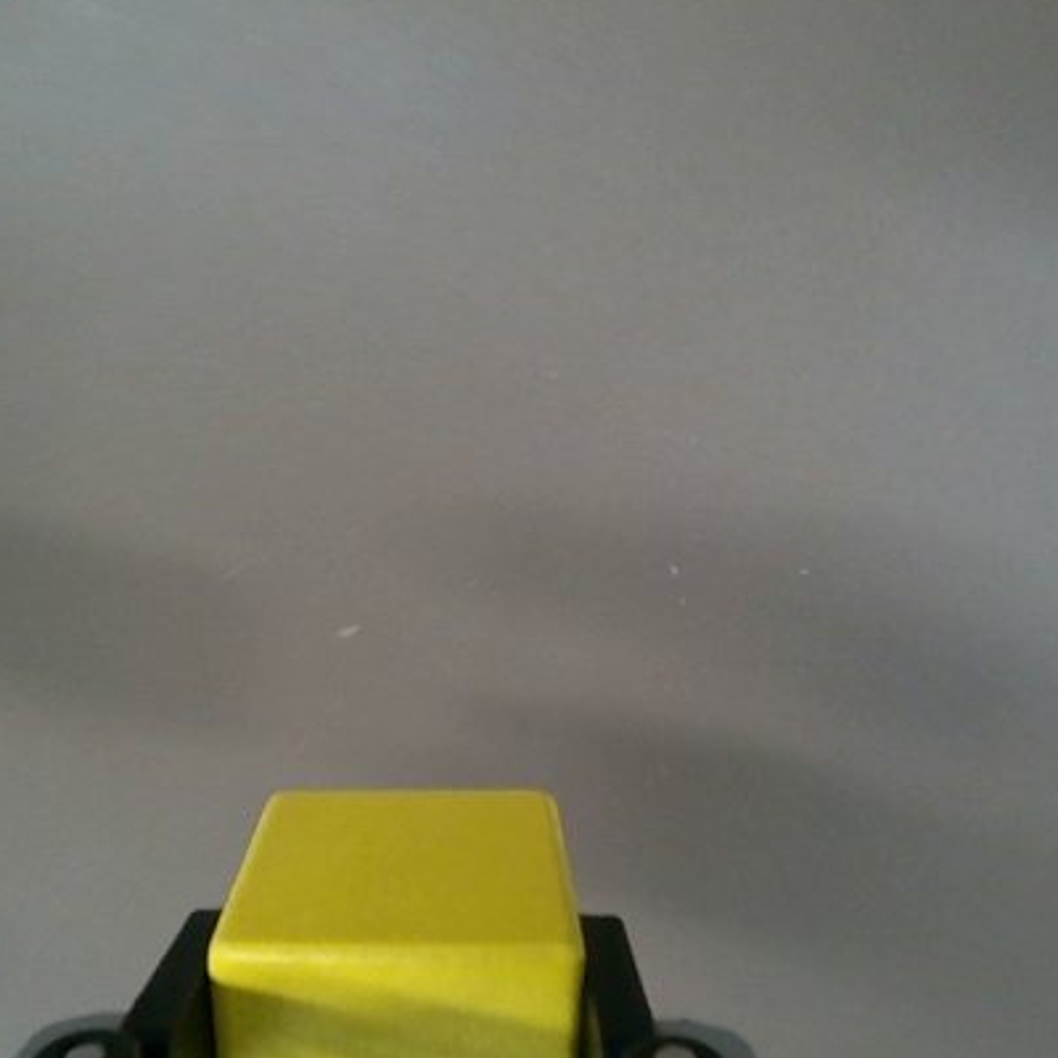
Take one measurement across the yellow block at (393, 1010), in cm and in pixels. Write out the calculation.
Actual span ≈ 4.8 cm
Edges: (215, 1010), (580, 1010)
Span in the image = 580 - 215 = 365 px
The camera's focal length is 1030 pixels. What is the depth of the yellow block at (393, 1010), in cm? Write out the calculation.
Depth = focal length * actual span / span in the image = 1030 * 4.8 / 365 = 13.5 cm
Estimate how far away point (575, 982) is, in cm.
13.5
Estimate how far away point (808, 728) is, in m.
0.326
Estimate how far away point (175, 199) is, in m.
0.285
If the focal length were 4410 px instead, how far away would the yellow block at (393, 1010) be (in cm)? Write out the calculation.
Depth = focal length * actual span / span in the image = 4410 * 4.8 / 365 = 58.0 cm
